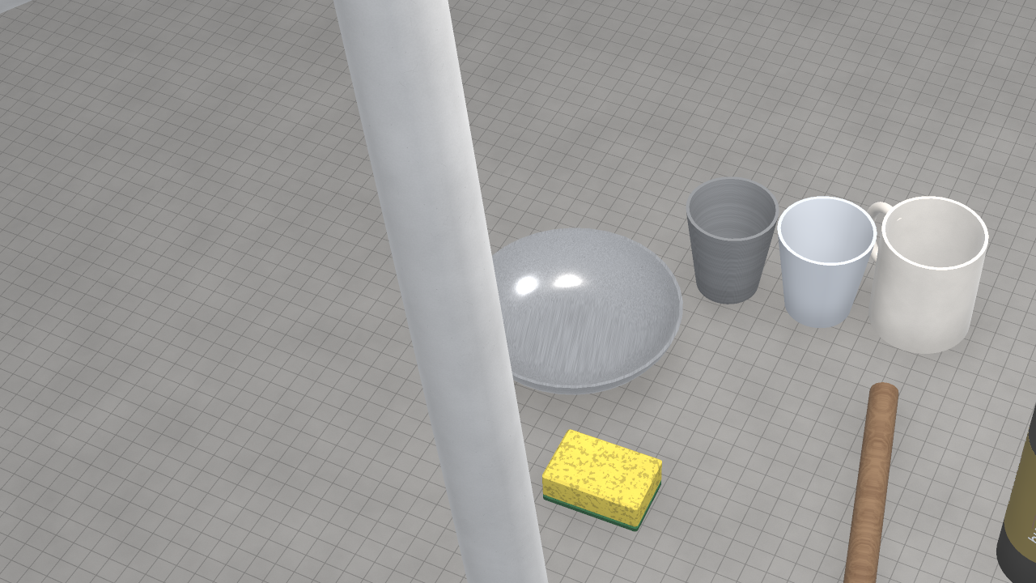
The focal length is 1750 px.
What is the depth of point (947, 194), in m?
1.696
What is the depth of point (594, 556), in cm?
142.3
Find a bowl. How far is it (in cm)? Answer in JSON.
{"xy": [584, 309], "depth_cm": 160.5}
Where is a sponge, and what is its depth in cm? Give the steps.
Position in the image: (602, 479)
Endpoints: (549, 461), (653, 497)
Apparent size = √((653 − 549)² + (497 − 461)²) = 110 px
True size ≈ 9.1 cm
Depth = focal length × true size ÷ apparent size = 1750 × 9.1 ÷ 110 = 144.8 cm
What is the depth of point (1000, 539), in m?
1.393
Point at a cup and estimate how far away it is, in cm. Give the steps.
Position in the image: (827, 242)
Endpoints: (823, 195), (836, 324)
Apparent size = √((836 − 823)² + (324 − 195)²) = 130 px
True size ≈ 11.7 cm
Depth = focal length × true size ÷ apparent size = 1750 × 11.7 ÷ 130 = 157.5 cm
